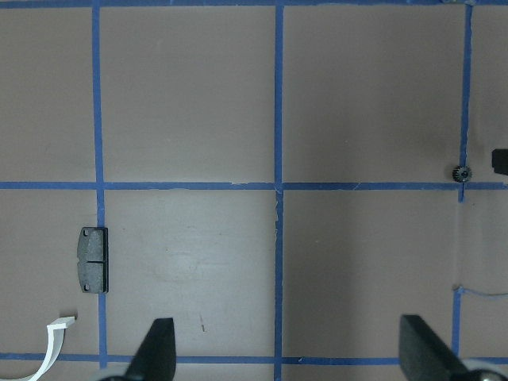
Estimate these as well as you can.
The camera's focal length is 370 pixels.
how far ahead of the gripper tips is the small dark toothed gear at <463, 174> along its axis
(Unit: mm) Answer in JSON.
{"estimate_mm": 330}
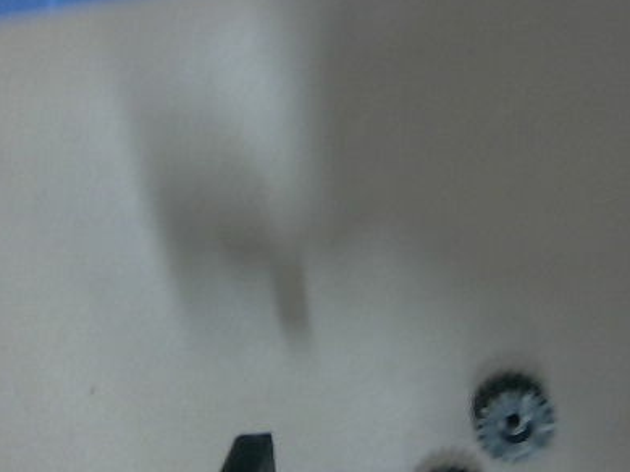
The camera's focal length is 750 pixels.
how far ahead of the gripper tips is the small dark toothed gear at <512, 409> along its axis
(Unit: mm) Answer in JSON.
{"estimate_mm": 41}
